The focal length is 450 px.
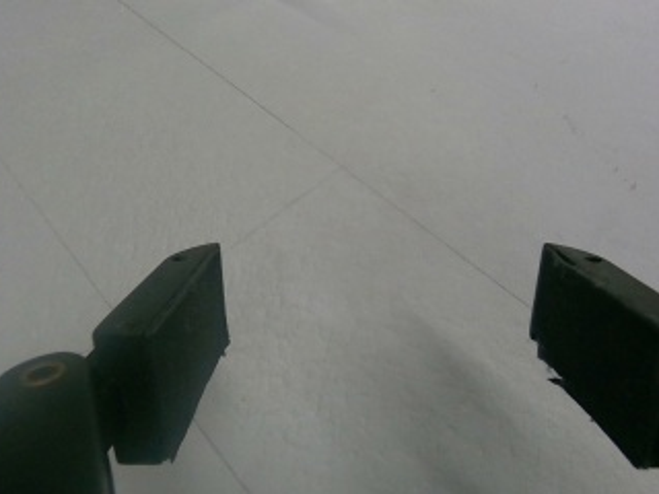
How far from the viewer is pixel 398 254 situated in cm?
15.3

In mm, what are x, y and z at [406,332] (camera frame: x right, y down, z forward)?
(24, 26, 138)

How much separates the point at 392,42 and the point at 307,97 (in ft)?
0.189

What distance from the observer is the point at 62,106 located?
7.69 inches

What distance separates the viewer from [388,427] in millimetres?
123

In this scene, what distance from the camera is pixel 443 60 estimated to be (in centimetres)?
21.1

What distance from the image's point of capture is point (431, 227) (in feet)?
0.522

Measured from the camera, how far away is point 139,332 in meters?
0.065

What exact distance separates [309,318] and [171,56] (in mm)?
151

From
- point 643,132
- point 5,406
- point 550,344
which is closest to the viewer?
point 5,406

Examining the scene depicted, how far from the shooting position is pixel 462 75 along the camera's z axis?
0.672ft

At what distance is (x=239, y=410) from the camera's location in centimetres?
12.6

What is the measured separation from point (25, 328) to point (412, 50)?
196 mm

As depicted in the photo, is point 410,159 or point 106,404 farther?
point 410,159

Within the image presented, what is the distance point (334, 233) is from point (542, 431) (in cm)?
8.8

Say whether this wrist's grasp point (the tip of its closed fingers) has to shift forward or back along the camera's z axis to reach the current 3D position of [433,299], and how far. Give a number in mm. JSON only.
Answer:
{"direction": "forward", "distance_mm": 32}

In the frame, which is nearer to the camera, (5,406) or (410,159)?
(5,406)

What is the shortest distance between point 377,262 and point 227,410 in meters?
0.066

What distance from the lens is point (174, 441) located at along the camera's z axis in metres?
0.074

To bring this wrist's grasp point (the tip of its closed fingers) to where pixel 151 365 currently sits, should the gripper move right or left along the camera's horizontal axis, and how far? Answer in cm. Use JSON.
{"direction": "left", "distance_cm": 3.7}

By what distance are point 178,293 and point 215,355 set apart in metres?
0.023

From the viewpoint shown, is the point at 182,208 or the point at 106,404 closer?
the point at 106,404

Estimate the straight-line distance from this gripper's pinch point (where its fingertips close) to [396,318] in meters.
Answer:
0.034

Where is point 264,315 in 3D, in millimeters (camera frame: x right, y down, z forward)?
(-20, 22, 142)

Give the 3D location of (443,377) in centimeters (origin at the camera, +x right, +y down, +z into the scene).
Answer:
(3.4, 3.8, 13.0)

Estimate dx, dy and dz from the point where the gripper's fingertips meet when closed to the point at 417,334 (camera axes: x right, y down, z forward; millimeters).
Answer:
(16, 21, 25)

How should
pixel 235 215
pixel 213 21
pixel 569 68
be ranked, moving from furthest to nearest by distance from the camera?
pixel 213 21 > pixel 569 68 > pixel 235 215
